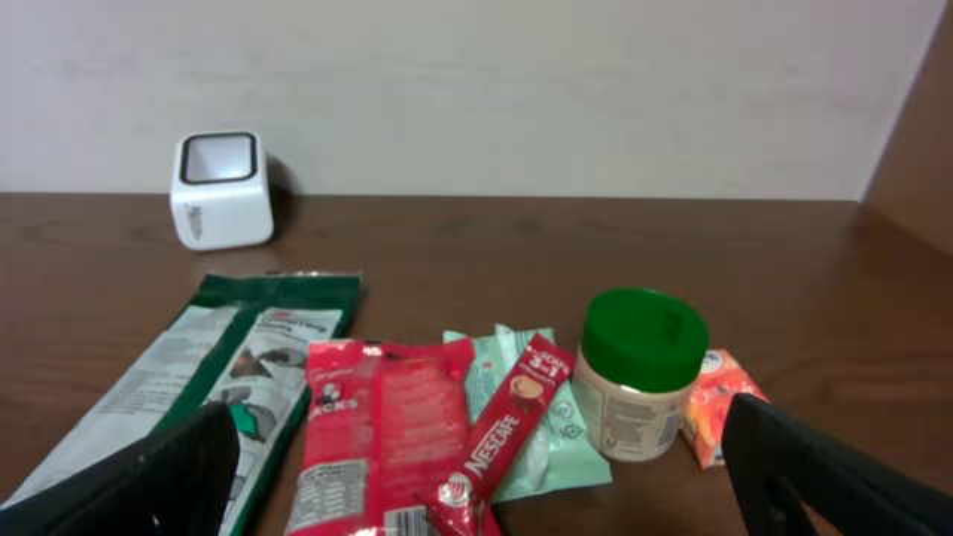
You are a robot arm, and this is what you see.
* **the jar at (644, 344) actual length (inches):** 4
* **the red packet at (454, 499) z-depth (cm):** 23
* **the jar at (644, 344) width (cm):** 6
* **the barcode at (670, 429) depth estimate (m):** 0.27
